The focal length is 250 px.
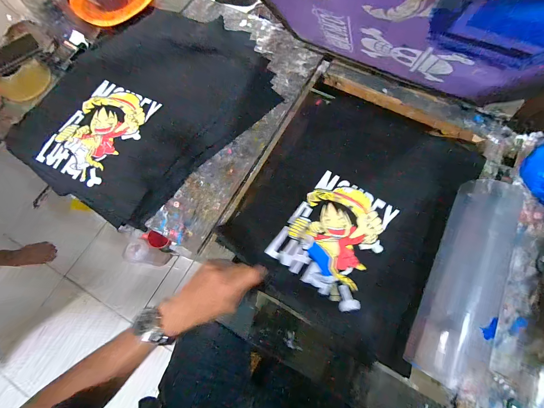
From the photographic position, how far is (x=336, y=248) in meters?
0.47

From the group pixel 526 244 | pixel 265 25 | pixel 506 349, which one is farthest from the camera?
pixel 265 25

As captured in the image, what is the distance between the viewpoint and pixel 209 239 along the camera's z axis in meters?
0.51

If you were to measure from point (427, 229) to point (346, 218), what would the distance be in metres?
0.15

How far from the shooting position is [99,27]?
663mm

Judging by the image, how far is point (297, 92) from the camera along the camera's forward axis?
62.2cm

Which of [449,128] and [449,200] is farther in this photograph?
[449,128]

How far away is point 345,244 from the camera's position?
47.7 cm

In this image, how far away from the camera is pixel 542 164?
50.6 cm

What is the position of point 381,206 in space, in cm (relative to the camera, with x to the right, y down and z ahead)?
(22.8, 0.4, 51.8)

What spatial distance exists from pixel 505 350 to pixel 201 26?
950mm

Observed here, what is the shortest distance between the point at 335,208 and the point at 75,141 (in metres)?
0.58

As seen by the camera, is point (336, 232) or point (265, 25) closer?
point (336, 232)

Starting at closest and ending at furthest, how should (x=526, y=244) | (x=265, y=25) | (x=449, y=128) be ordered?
(x=526, y=244)
(x=449, y=128)
(x=265, y=25)

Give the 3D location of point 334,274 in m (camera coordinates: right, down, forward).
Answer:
(0.109, 0.124, 0.437)

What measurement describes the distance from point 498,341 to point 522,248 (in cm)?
18.2

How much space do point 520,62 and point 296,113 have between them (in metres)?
0.45

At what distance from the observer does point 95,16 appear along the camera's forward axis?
64.7 cm

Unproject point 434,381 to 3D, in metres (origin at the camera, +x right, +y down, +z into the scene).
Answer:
(0.271, 0.295, 0.415)

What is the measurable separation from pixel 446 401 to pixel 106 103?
879mm

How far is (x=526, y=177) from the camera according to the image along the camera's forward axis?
20.17 inches

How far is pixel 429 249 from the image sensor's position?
46.0 centimetres
